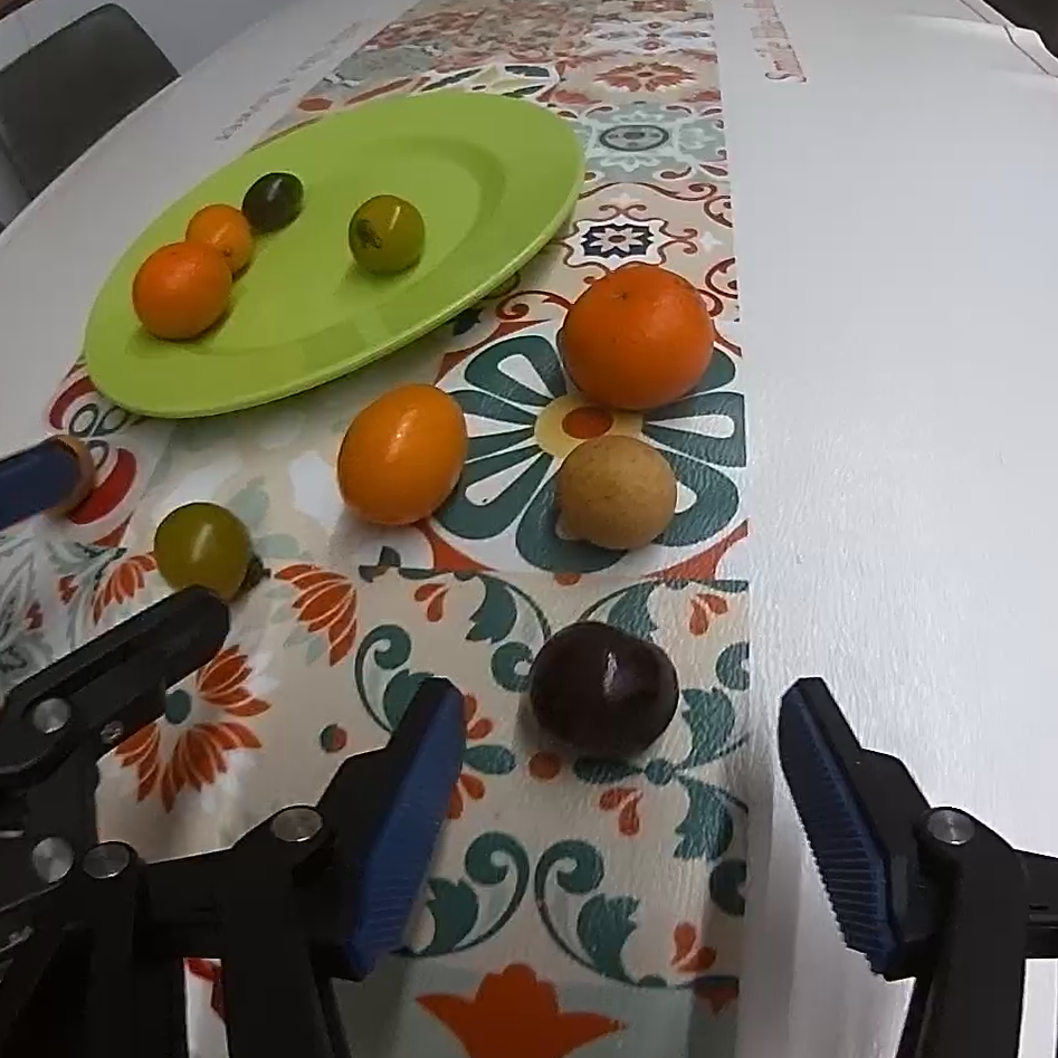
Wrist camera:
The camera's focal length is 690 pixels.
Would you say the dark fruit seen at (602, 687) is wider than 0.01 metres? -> yes
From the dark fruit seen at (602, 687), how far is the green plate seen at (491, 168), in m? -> 0.228 metres
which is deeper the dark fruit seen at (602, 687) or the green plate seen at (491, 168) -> the green plate
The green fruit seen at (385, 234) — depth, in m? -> 0.212 metres
